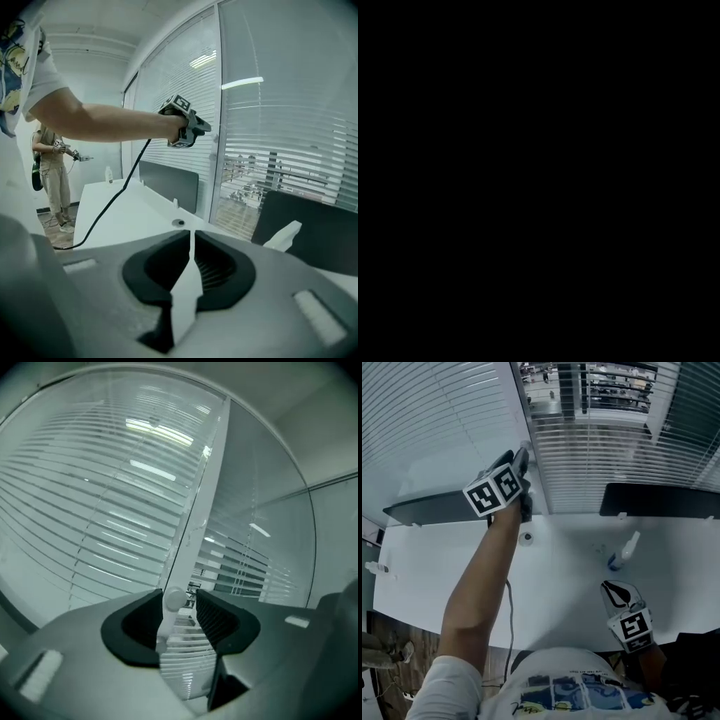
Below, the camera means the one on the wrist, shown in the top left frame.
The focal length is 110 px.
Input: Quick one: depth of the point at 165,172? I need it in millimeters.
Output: 748 mm
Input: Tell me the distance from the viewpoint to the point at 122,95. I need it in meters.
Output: 2.036 m
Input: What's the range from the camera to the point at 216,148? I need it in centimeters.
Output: 43.9 cm
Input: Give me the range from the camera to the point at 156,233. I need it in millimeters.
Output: 448 mm
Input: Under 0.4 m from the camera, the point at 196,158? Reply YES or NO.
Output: NO
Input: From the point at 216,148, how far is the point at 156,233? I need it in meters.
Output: 0.466 m
